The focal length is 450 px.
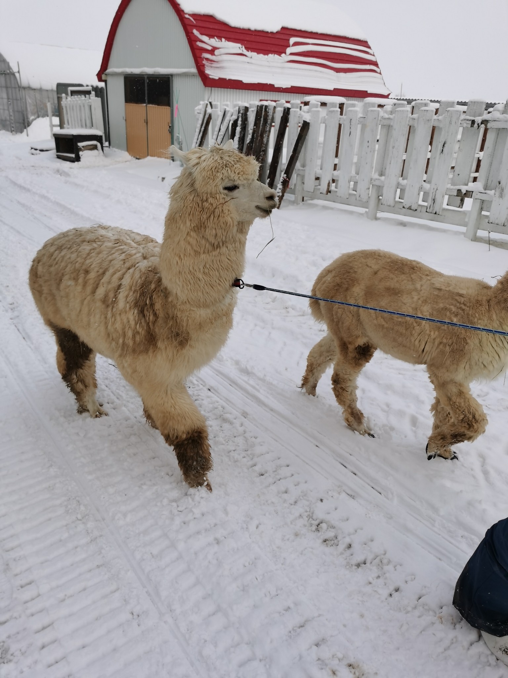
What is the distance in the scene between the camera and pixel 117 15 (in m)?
16.4

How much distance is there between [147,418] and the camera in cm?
347

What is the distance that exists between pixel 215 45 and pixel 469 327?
1458 centimetres

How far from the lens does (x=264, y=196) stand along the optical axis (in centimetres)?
231

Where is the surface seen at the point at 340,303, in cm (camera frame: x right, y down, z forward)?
(59, -25, 308)

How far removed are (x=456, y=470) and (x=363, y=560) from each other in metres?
1.04

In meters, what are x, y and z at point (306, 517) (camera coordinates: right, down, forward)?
(0.32, 1.09, 2.73)

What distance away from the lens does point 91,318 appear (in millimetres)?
3033

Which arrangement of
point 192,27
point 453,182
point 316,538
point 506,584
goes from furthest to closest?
1. point 192,27
2. point 453,182
3. point 316,538
4. point 506,584

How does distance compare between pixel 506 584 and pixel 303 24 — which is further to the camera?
pixel 303 24

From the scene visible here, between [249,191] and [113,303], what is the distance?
119 cm

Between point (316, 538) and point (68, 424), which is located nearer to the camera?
point (316, 538)

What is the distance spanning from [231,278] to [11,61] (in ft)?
105

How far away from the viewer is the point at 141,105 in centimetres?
1622

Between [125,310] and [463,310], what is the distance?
213 cm

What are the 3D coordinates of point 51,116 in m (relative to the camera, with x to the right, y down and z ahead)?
(-9.47, -10.41, 20.98)

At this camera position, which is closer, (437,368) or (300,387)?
(437,368)

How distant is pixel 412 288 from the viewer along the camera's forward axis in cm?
303

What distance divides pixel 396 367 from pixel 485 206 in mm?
4056

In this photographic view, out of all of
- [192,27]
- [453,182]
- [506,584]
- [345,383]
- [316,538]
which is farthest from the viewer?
[192,27]

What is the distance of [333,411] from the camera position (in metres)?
3.76

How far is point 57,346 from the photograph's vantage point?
3.77 meters

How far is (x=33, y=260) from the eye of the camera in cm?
365
